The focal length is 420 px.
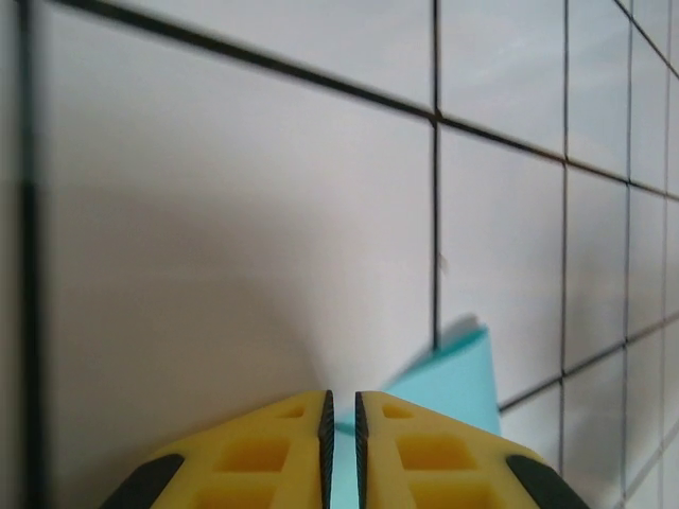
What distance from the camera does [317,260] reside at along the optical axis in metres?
0.097

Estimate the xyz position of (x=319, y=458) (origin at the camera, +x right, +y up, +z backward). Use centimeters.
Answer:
(-0.3, -3.3, -6.9)

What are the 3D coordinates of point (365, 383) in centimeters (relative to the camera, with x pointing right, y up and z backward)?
(0.7, -3.3, -10.8)

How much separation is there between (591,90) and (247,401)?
0.226 m

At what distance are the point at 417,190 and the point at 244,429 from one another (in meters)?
0.079

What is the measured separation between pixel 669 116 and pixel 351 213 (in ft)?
1.164

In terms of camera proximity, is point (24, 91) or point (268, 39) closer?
point (24, 91)

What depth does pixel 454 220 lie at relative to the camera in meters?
0.134

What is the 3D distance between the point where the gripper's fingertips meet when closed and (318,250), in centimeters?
3.6

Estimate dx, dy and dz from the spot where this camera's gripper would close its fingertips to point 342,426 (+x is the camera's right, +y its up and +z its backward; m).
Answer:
(0.000, -0.008, -0.009)

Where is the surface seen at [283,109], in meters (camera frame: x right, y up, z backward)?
(-0.012, 0.032, -0.091)

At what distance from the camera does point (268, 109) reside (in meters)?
0.088

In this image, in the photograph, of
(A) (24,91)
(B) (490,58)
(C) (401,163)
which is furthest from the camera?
(B) (490,58)

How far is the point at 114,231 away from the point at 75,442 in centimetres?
3.4

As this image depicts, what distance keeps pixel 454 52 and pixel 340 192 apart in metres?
0.068

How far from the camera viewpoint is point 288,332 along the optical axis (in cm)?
9.2

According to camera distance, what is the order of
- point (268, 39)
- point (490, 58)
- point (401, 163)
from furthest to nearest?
point (490, 58)
point (401, 163)
point (268, 39)

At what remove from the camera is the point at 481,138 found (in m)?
0.144

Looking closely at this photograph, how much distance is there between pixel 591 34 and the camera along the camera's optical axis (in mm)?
211

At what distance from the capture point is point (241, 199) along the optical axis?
0.276 ft

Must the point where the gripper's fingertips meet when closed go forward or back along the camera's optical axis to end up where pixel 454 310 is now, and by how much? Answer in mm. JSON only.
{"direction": "forward", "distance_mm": 41}

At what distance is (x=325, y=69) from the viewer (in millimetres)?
98

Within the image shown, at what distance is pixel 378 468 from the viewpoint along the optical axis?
6.2 cm

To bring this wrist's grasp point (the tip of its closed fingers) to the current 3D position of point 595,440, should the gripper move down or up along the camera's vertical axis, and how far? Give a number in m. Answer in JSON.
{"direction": "down", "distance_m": 0.067}

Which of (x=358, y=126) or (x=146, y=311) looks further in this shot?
(x=358, y=126)

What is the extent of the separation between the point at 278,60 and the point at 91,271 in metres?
0.057

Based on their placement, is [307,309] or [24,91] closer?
[24,91]
